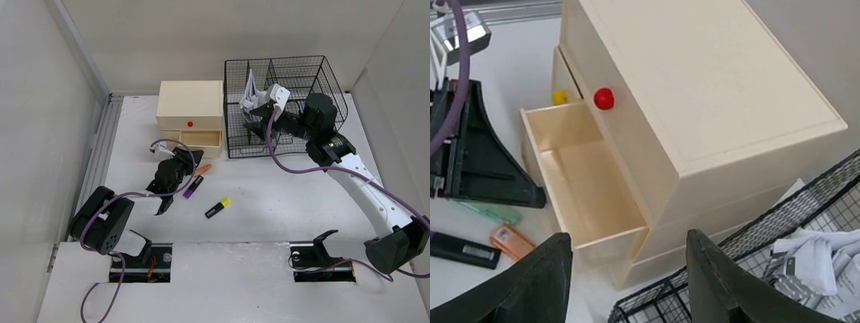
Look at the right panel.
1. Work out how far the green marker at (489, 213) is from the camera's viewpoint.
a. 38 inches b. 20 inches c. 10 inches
b
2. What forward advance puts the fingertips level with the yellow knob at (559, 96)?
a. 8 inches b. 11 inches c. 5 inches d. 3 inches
b
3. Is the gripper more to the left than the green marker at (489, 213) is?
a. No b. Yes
a
